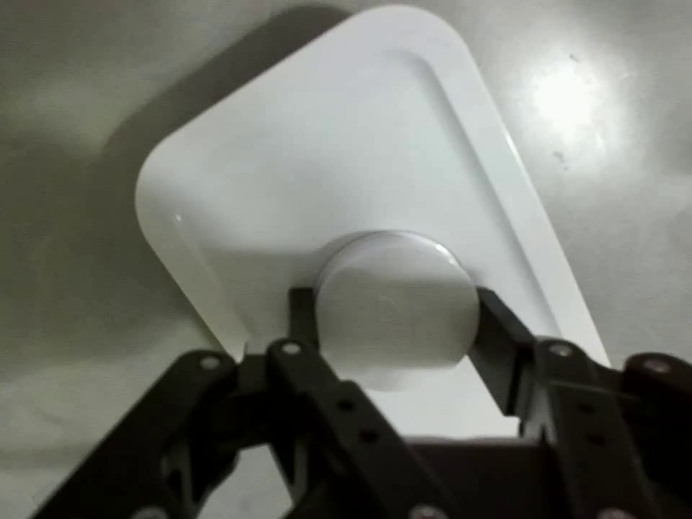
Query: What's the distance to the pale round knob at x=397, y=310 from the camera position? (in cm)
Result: The depth is 16.1cm.
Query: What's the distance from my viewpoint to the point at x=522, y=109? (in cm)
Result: Roughly 18.1cm from the viewpoint.
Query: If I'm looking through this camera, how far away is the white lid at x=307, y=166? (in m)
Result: Depth: 0.151m.
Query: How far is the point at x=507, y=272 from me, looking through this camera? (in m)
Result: Roughly 0.173m from the viewpoint.
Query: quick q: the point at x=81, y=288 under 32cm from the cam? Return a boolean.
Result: true
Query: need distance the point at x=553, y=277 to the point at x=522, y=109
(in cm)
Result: Best guess: 5.6cm.
